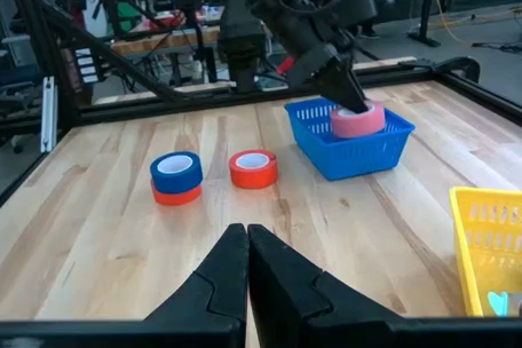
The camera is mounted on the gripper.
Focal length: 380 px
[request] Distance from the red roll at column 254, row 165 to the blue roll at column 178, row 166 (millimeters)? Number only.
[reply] 96
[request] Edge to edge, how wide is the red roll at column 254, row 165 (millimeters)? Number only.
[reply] 58
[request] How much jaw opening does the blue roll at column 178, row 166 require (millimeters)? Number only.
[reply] 58
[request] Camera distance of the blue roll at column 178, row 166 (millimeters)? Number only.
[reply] 447
